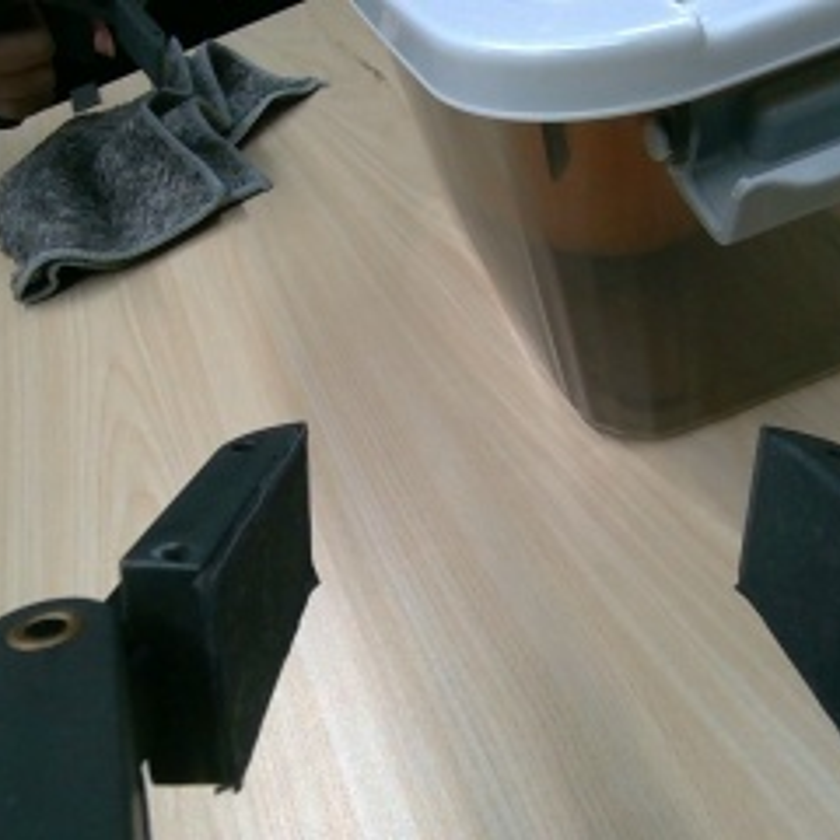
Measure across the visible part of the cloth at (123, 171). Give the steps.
Actual size: about 20.1 cm
Edge pixels: (1, 240), (291, 78)
Size in pixels = sqrt((291 - 1)^2 + (240 - 78)^2) = 332 px
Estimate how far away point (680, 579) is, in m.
0.20
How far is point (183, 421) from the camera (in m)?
0.29
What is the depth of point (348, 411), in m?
0.28
